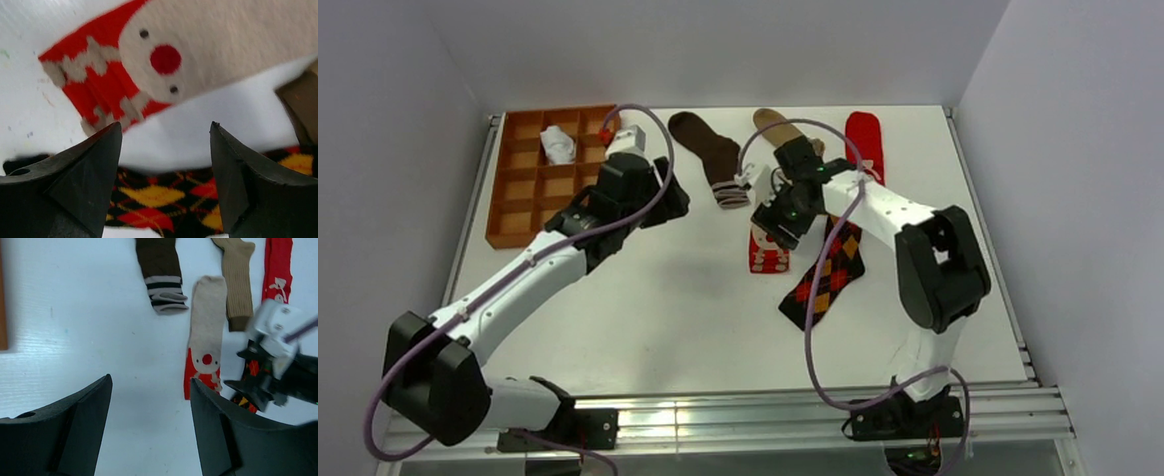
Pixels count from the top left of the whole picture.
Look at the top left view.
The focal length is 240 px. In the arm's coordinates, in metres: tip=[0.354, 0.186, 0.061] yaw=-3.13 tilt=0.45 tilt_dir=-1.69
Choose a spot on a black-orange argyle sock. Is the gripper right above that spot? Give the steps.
Black-orange argyle sock: at (168, 196)
Going straight down, the gripper lands at: (163, 102)
Gap right in the picture: about 0.002 m
Gap up in the picture: about -0.096 m
Picture right, in the arm's axes = (cos(yaw), sin(yaw)) = (cos(-3.13), sin(-3.13)) = (-1.000, -0.012)
Picture up, in the arm's axes = (-sin(yaw), cos(yaw)) = (0.012, -1.000)
Move = gap right * picture right + gap up * picture up = 0.002 * (-1.000, -0.012) + (-0.096) * (0.012, -1.000) = (-0.003, 0.096) m
Target = tip + move = (0.354, 0.186) + (-0.003, 0.096) = (0.351, 0.282) m
Length of the move = sqrt((-0.003)^2 + 0.096^2) = 0.096 m
Lined up (within 0.02 m)? 0.096 >= 0.02, so no
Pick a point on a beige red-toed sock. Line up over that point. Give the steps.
Beige red-toed sock: at (231, 31)
Going straight down, the gripper lands at: (163, 102)
Gap right in the picture: about 0.046 m
Gap up in the picture: about 0.051 m
Picture right, in the arm's axes = (cos(yaw), sin(yaw)) = (cos(-3.13), sin(-3.13)) = (-1.000, -0.012)
Picture up, in the arm's axes = (-sin(yaw), cos(yaw)) = (0.012, -1.000)
Move = gap right * picture right + gap up * picture up = 0.046 * (-1.000, -0.012) + 0.051 * (0.012, -1.000) = (-0.045, -0.052) m
Target = tip + move = (0.354, 0.186) + (-0.045, -0.052) = (0.309, 0.134) m
Length of the move = sqrt((-0.045)^2 + (-0.052)^2) = 0.069 m
Lined up already (within 0.02 m)? 0.069 >= 0.02, so no
